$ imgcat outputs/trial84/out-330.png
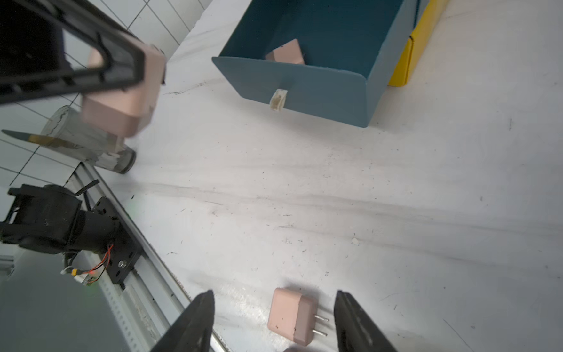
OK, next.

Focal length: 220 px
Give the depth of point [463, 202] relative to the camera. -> 9.0 in
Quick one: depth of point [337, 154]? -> 11.9 in
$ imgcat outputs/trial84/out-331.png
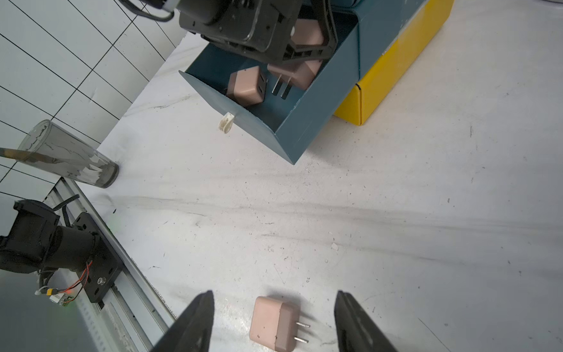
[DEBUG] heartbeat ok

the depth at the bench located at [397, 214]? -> 9.8 in
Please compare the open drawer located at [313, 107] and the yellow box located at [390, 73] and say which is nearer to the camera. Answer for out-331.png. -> the open drawer
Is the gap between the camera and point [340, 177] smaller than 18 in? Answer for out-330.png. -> yes
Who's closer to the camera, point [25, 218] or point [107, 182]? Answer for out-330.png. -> point [25, 218]
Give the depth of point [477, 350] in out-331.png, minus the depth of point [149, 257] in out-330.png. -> -6.7 in
